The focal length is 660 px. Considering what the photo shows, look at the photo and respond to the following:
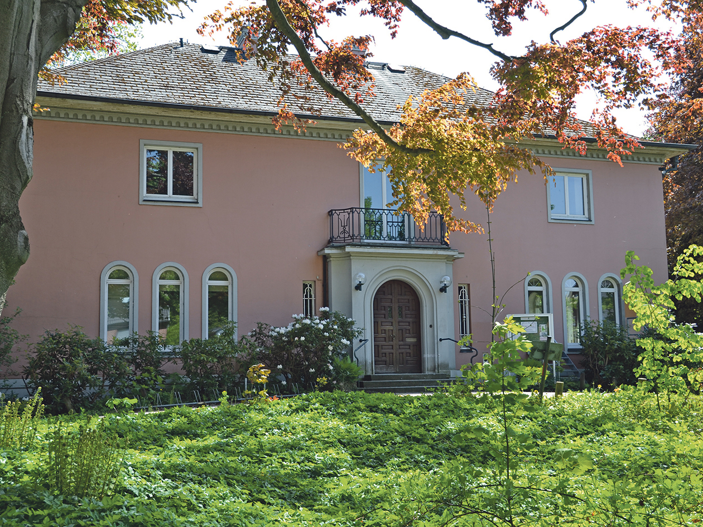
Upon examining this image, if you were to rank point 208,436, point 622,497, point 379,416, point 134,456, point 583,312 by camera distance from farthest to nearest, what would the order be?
point 583,312 → point 379,416 → point 208,436 → point 134,456 → point 622,497

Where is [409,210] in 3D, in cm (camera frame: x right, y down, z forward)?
(89, -81, 1003)

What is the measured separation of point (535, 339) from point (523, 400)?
446 inches

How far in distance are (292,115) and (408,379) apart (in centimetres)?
756

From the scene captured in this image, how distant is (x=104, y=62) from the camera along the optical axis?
1636cm

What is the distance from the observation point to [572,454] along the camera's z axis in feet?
11.6

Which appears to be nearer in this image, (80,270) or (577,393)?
(577,393)

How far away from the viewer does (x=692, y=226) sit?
73.1 feet

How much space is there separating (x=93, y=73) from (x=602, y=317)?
14258 mm

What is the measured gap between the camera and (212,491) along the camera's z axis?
482cm

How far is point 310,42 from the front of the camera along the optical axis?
9165 millimetres

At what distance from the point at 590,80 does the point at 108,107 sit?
10.3 meters

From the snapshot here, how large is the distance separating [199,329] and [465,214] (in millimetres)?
7205

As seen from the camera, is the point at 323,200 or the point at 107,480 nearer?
the point at 107,480

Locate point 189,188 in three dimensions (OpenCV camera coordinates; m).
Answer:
(-3.73, -1.74, 15.21)

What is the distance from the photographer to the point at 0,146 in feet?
14.3

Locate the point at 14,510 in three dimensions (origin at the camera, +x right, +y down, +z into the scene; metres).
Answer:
(-2.03, 1.49, 3.98)

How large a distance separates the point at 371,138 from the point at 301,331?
5.17 meters

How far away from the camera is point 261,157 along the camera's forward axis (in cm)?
1566

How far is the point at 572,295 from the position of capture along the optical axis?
57.9ft

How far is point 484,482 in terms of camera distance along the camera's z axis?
16.6ft

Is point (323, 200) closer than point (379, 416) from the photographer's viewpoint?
No

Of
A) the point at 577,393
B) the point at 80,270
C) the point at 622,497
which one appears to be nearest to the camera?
the point at 622,497
